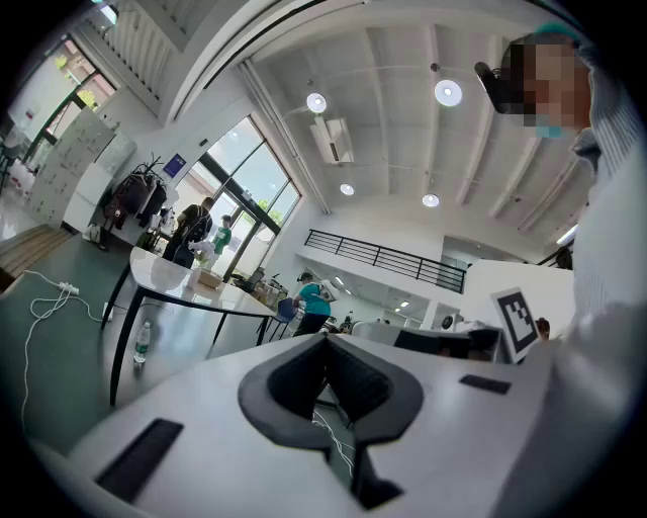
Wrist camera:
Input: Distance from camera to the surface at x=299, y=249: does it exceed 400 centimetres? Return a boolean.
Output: True
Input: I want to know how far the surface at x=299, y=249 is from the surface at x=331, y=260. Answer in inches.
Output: 64.7 inches
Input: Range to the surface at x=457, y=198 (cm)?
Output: 481.1 centimetres
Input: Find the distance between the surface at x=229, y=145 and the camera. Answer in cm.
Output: 323.2 centimetres
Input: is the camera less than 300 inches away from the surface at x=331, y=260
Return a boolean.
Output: True
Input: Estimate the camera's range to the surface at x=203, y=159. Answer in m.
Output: 2.812 metres
